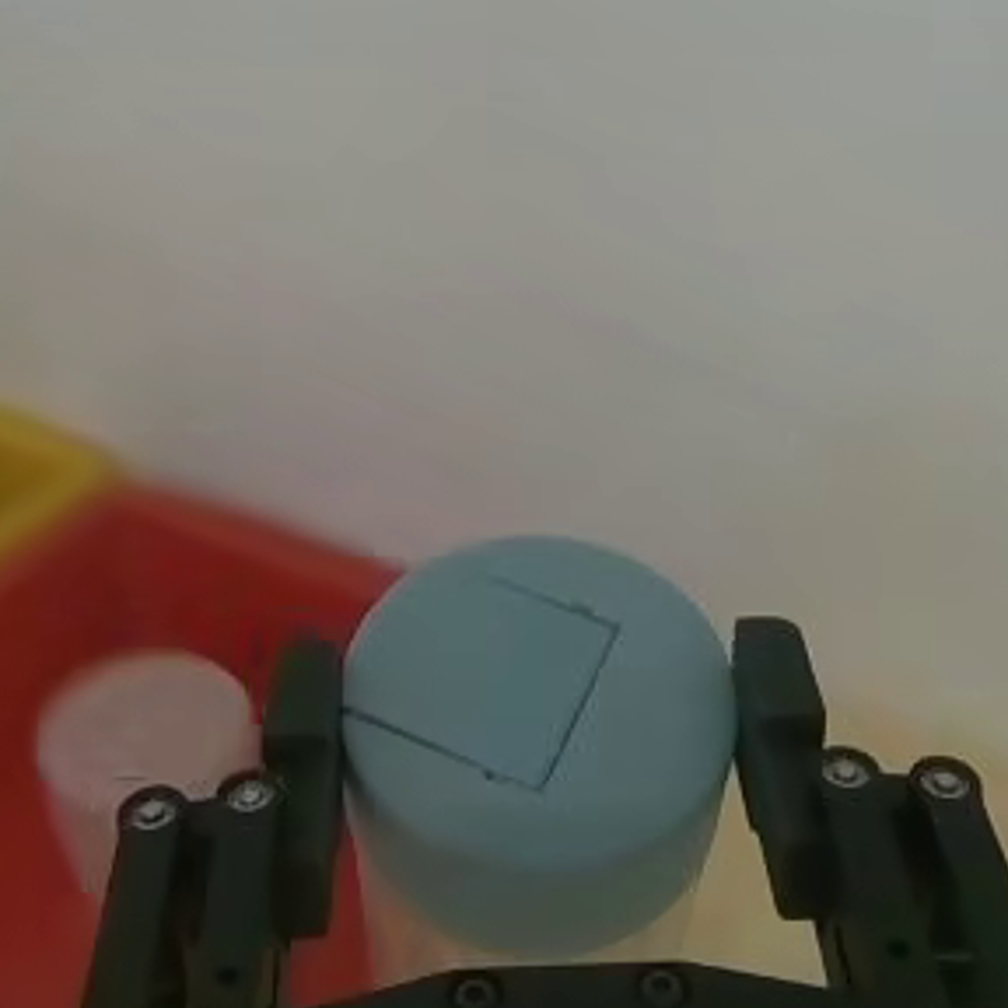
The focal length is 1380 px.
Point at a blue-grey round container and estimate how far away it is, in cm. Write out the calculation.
Location: (537, 684)
Edge pixels: (348, 749), (729, 749)
Span in pixels = 729 - 348 = 381 px
Physical span ≈ 4.4 cm
Depth = focal length · physical span / span in pixels = 1380 · 4.4 / 381 = 15.9 cm
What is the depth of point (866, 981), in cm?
12.7
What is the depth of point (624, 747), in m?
0.159
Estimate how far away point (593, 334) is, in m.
0.331
